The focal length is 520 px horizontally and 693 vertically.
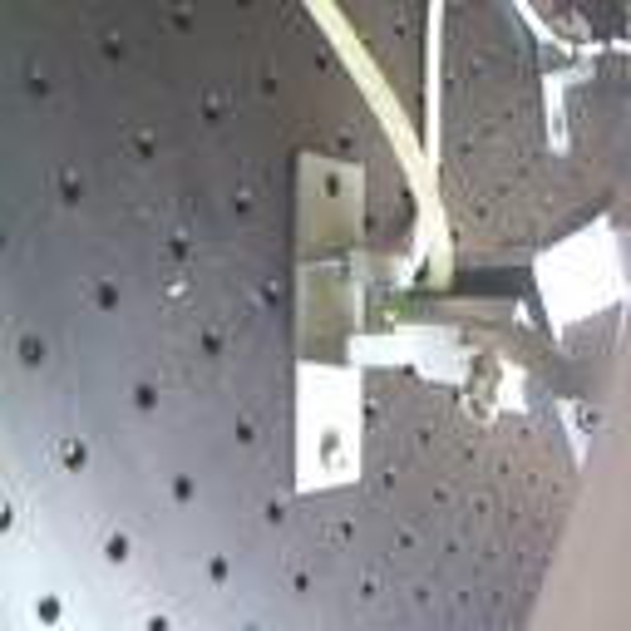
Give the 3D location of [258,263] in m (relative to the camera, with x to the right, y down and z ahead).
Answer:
(-0.017, -0.014, 0.168)

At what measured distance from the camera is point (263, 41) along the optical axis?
169 mm

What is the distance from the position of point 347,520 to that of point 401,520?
0.028m

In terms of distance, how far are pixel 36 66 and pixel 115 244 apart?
1.72 inches

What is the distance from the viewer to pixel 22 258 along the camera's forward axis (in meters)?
0.124

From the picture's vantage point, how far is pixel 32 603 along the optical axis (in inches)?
4.83

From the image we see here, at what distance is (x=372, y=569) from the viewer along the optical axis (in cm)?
19.8

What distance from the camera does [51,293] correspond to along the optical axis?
12.8 centimetres

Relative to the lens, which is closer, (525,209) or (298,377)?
(298,377)

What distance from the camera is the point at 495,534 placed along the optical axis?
25.2 centimetres

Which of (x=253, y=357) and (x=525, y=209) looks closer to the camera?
(x=253, y=357)

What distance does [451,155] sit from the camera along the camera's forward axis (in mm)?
230

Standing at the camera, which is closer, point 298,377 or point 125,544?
point 125,544

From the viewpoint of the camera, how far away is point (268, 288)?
17.4cm

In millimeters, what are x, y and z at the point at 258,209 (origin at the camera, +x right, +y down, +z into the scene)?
(-17, -27, 168)

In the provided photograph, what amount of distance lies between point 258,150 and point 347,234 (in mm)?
40

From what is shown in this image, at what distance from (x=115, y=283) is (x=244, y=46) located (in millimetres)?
73
